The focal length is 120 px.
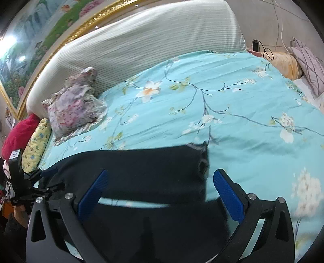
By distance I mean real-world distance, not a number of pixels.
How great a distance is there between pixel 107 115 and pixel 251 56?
0.637 m

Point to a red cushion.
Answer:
(18, 135)

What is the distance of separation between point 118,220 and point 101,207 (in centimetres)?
5.0

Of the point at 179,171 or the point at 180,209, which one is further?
the point at 179,171

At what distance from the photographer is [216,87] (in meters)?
0.300

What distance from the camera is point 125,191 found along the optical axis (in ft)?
0.636

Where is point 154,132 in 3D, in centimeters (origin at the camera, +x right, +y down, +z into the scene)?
(-1.4, -0.2, 28.1)

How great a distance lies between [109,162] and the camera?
26.5 cm

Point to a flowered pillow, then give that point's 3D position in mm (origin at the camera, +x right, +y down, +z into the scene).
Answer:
[75,109], at (-382, -106, 455)

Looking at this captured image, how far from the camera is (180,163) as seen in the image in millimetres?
187

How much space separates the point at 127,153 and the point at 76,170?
0.685 feet

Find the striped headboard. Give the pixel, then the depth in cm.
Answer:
(142, 47), 43.4 cm

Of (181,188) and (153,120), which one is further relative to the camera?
(153,120)

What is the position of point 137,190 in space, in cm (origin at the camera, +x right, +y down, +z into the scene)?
(-3.7, 9.2, 18.5)

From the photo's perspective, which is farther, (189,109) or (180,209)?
(189,109)

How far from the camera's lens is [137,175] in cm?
21.0

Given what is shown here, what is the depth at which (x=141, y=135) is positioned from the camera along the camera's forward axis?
0.293 metres

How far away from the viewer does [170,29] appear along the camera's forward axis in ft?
1.284

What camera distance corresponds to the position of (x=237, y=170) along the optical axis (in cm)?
15.3

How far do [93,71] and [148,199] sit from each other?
559 millimetres
